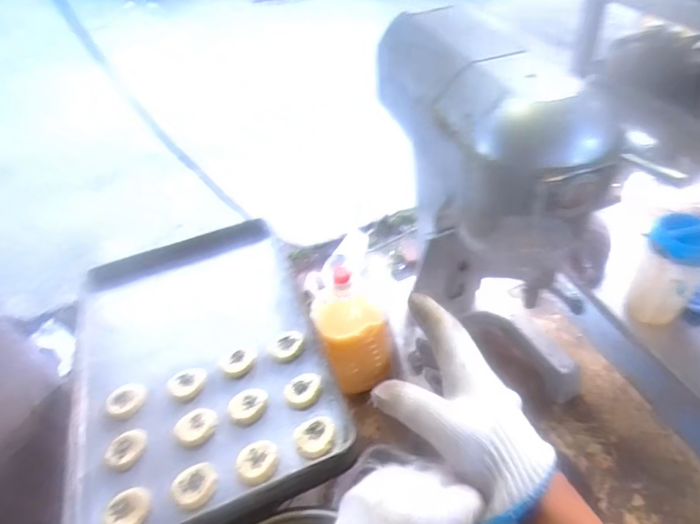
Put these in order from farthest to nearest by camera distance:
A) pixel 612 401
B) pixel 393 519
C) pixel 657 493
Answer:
1. pixel 612 401
2. pixel 657 493
3. pixel 393 519

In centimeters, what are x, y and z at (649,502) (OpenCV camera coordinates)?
(55.5, 44.8, 81.6)

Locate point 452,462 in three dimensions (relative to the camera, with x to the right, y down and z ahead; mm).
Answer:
(75, 147, 335)

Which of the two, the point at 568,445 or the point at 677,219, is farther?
the point at 568,445

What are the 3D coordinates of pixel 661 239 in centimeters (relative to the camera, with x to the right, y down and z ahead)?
(59.4, -4.3, 83.7)

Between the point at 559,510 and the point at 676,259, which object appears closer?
the point at 559,510

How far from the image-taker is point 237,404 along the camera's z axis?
2.465 ft

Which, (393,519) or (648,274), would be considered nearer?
(393,519)

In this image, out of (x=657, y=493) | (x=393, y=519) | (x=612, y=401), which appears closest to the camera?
(x=393, y=519)

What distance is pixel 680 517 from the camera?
0.776 meters

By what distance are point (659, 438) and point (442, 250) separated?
1.835ft

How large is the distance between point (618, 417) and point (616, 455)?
0.074 metres

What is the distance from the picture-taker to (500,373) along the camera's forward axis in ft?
3.424

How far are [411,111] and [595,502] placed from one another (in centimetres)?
83.2

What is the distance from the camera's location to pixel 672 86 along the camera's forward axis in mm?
743

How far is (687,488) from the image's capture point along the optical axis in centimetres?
78.4

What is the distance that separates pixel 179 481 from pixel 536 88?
0.863m

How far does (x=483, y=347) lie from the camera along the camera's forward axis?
1060 millimetres

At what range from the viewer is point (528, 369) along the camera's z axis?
101.3 cm

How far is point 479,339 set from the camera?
1053mm

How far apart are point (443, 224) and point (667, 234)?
43.1 cm

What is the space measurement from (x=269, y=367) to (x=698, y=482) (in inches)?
30.90

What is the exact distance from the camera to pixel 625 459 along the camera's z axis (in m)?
0.865
